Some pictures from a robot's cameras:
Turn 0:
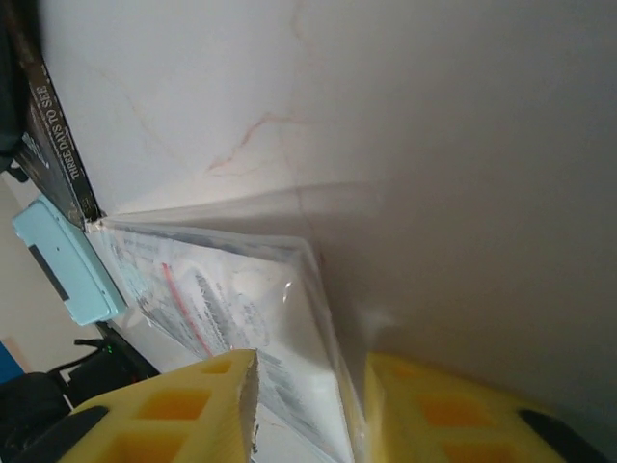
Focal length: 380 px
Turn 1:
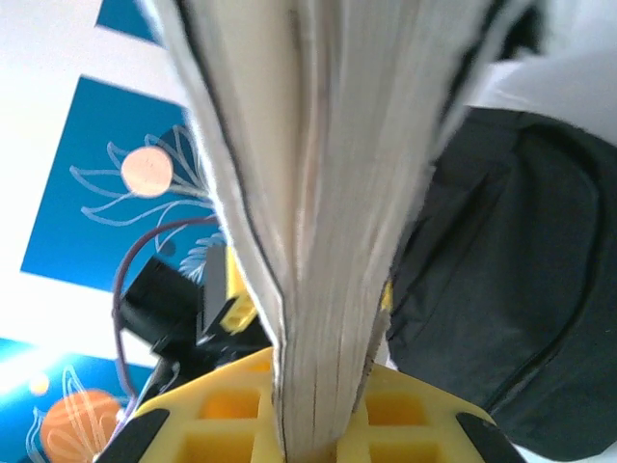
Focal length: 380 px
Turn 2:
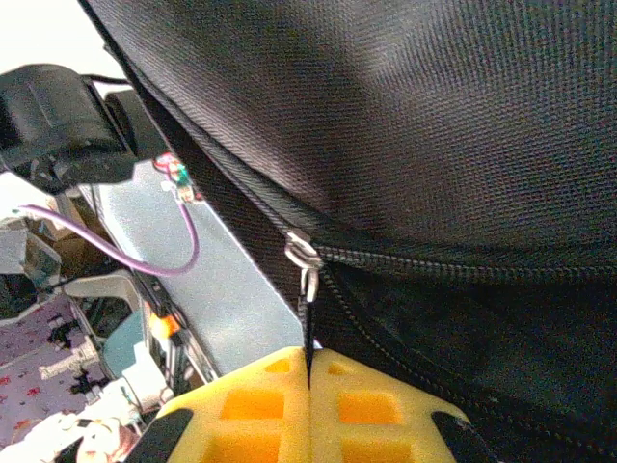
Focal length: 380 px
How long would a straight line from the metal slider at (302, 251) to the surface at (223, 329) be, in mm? 449
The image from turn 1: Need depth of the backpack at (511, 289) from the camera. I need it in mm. 302
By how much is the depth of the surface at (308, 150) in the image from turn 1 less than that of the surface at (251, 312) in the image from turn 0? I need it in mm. 69
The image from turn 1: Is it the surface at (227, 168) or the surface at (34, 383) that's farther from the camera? surface at (34, 383)
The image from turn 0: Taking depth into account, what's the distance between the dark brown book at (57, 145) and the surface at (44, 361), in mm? 676
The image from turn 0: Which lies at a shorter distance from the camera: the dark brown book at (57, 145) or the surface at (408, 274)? surface at (408, 274)
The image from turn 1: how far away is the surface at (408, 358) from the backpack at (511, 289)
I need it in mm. 162
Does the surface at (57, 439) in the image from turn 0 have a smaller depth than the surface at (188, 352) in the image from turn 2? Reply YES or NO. YES.
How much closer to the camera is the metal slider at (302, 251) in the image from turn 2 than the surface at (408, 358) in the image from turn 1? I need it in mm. 314
